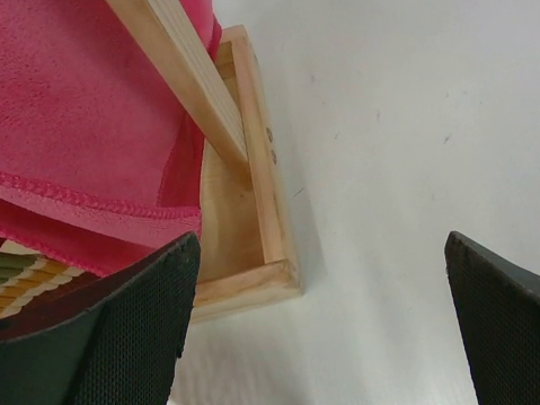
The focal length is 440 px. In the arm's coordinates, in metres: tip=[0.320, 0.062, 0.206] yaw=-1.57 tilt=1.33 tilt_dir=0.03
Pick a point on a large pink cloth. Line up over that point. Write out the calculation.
Large pink cloth: pixel (86, 148)
Going straight down, the gripper lands at: (359, 327)
Gap right in the picture ~ -0.110 m
Gap up in the picture ~ 0.056 m
Picture right, in the arm's axes = (cos(yaw), sin(yaw)) = (cos(-1.57), sin(-1.57)) = (0.001, -1.000)
Picture up, in the arm's axes = (-sin(yaw), cos(yaw)) = (1.000, 0.001)
Move = gap right * picture right + gap up * picture up = -0.110 * (0.001, -1.000) + 0.056 * (1.000, 0.001) = (0.056, 0.110) m
Target = tip + move = (0.320, 0.062) + (0.056, 0.110) = (0.376, 0.172) m
Length of the move = sqrt(0.056**2 + 0.110**2) = 0.123 m
Lined up already (within 0.02 m)? 0.123 >= 0.02, so no
